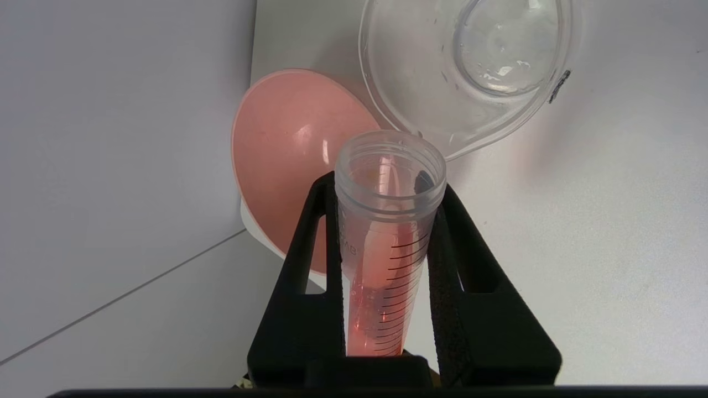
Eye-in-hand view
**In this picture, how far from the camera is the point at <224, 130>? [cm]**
35

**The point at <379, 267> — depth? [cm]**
11

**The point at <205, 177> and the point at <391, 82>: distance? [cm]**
21

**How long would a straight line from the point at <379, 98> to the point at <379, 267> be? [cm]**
19

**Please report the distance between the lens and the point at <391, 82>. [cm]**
27

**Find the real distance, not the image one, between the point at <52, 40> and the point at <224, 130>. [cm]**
16

